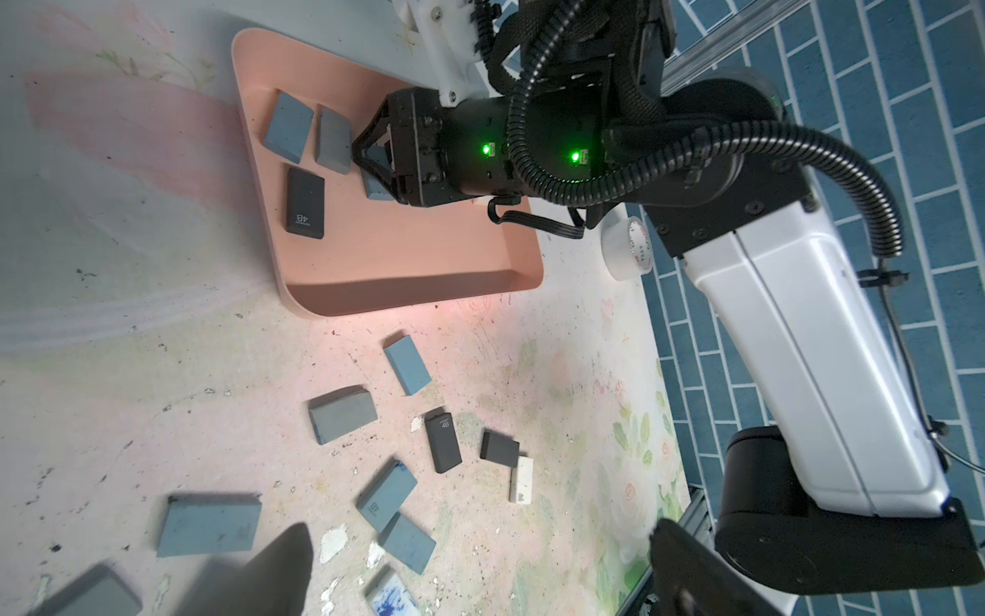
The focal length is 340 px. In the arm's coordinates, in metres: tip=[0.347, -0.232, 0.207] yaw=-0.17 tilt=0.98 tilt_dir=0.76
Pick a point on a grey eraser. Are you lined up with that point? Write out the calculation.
Grey eraser: at (340, 416)
Going straight down, the gripper lands at: (292, 468)
Offset right in the image: about 0.026 m
Offset up in the image: about 0.033 m
Image right, in the arm's axes = (cos(yaw), sin(yaw)) = (cos(-0.17), sin(-0.17)) = (0.986, -0.169)
Image up, in the arm's axes = (-sin(yaw), cos(yaw)) = (0.169, 0.986)
Move = offset right * image right + offset up * image up = 0.026 * (0.986, -0.169) + 0.033 * (0.169, 0.986) = (0.031, 0.028) m
Target = tip + move = (0.347, -0.232) + (0.031, 0.028) = (0.378, -0.204) m
Distance to move = sqrt(0.031^2 + 0.028^2) = 0.042 m
Lined up (within 0.02 m)? 0.042 >= 0.02, so no
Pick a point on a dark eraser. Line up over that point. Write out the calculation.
Dark eraser: at (500, 450)
Going straight down, the gripper lands at: (292, 468)
Offset right in the image: about 0.192 m
Offset up in the image: about 0.004 m
Image right, in the arm's axes = (cos(yaw), sin(yaw)) = (cos(-0.17), sin(-0.17)) = (0.986, -0.169)
Image up, in the arm's axes = (-sin(yaw), cos(yaw)) = (0.169, 0.986)
Move = offset right * image right + offset up * image up = 0.192 * (0.986, -0.169) + 0.004 * (0.169, 0.986) = (0.190, -0.029) m
Target = tip + move = (0.347, -0.232) + (0.190, -0.029) = (0.537, -0.261) m
Distance to move = sqrt(0.190^2 + (-0.029)^2) = 0.192 m
Already lined up (within 0.02 m)? 0.192 >= 0.02, so no
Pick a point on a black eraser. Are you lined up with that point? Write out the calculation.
Black eraser: at (306, 185)
Going straight down, the gripper lands at: (292, 468)
Offset right in the image: about -0.018 m, ignoring height (the point only appears right of the landing spot because of the viewpoint)
Offset up in the image: about 0.193 m
Image right, in the arm's axes = (cos(yaw), sin(yaw)) = (cos(-0.17), sin(-0.17)) = (0.986, -0.169)
Image up, in the arm's axes = (-sin(yaw), cos(yaw)) = (0.169, 0.986)
Move = offset right * image right + offset up * image up = -0.018 * (0.986, -0.169) + 0.193 * (0.169, 0.986) = (0.015, 0.193) m
Target = tip + move = (0.347, -0.232) + (0.015, 0.193) = (0.362, -0.039) m
Distance to move = sqrt(0.015^2 + 0.193^2) = 0.194 m
Lined up (within 0.02 m)? 0.194 >= 0.02, so no
